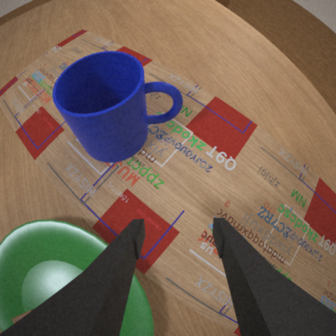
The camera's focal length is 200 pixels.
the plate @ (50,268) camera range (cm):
16.5
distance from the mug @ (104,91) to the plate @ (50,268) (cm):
21.0
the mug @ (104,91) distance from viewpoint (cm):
21.4
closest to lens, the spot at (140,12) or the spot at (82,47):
spot at (82,47)
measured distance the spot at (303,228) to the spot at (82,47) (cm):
45.5
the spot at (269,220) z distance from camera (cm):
19.8
